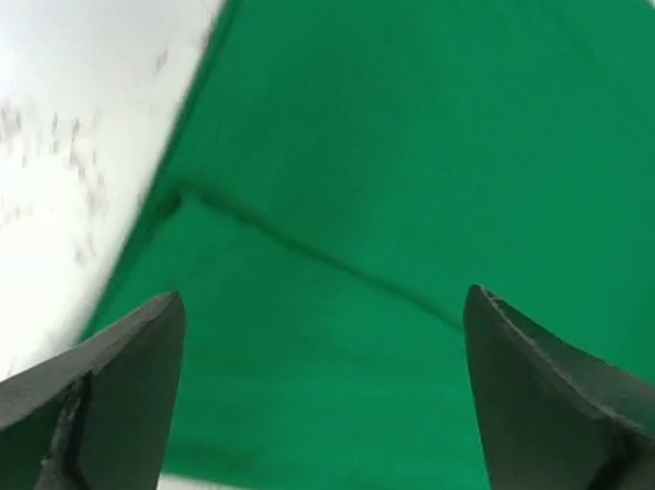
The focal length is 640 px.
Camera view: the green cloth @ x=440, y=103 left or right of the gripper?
right
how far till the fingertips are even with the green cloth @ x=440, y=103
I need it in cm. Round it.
16
